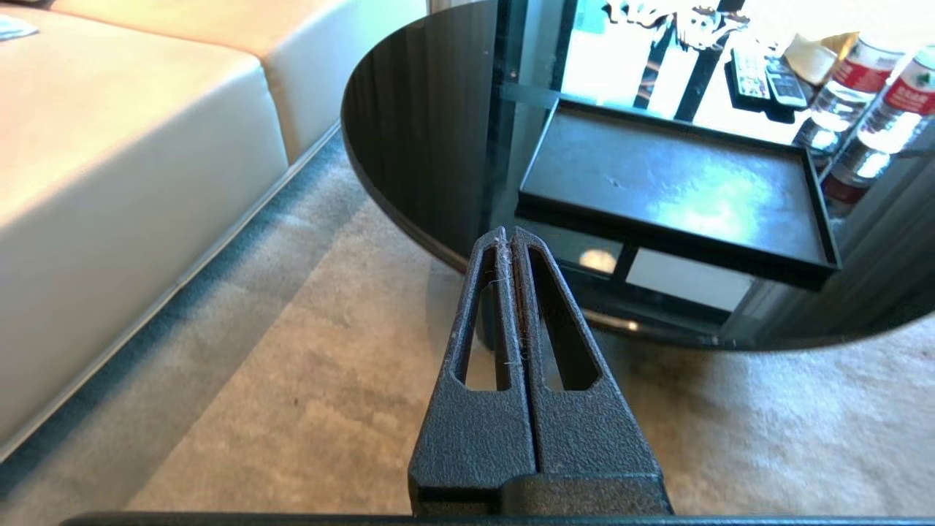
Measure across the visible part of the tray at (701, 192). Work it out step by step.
Physical size ≈ 35.9 cm
Edge pixels: (535, 151), (828, 224)
Apparent size = sqrt((828 - 535)^2 + (224 - 151)^2) = 302 px
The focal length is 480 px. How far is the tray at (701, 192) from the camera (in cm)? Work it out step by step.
Distance from the camera = focal length * physical size / apparent size = 480 * 35.9 / 302 = 57.1 cm
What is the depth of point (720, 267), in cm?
51.8
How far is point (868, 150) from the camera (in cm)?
68.5
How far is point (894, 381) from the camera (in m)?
0.935
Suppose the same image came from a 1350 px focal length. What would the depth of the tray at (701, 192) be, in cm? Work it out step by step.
Distance from the camera = focal length * physical size / apparent size = 1350 * 35.9 / 302 = 160.5 cm
